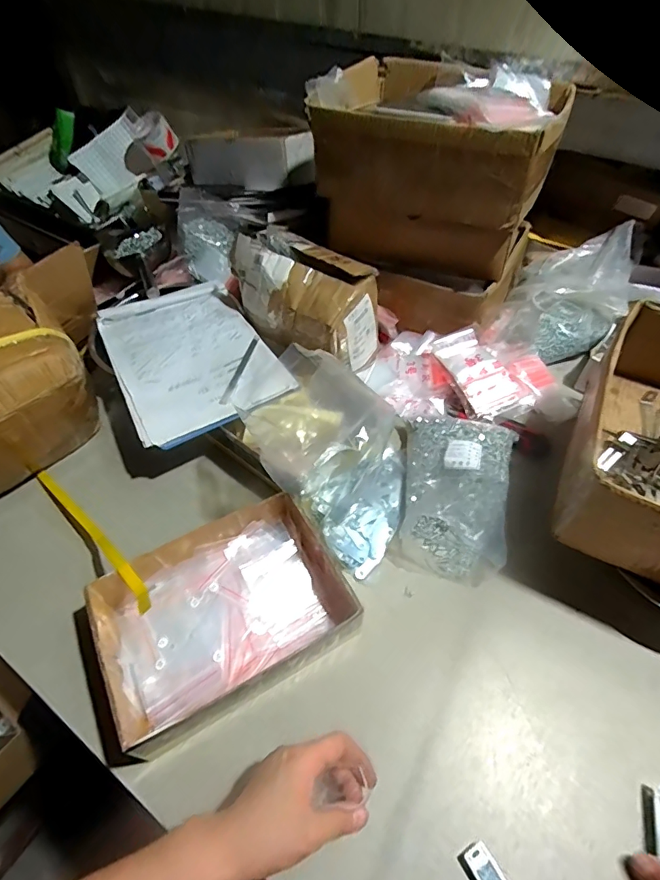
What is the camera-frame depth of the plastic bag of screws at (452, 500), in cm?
61.7
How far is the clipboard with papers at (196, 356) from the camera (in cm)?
72.0
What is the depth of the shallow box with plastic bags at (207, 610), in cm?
52.6
